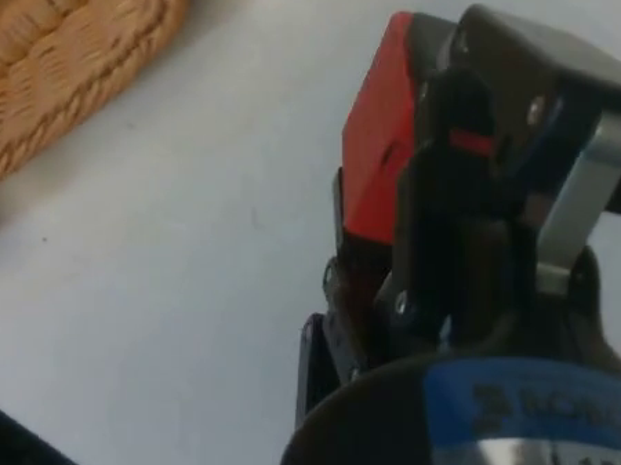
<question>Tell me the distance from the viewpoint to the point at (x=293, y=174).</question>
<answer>~444 mm</answer>
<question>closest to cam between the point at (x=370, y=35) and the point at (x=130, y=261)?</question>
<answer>The point at (x=370, y=35)</answer>
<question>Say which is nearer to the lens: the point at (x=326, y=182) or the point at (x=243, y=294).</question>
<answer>The point at (x=326, y=182)</answer>
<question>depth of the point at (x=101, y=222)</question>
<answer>~493 mm</answer>
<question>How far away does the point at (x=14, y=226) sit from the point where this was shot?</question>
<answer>~508 mm</answer>
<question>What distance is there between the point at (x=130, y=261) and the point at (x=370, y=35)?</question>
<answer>~214 mm</answer>
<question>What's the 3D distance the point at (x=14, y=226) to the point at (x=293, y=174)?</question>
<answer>~183 mm</answer>
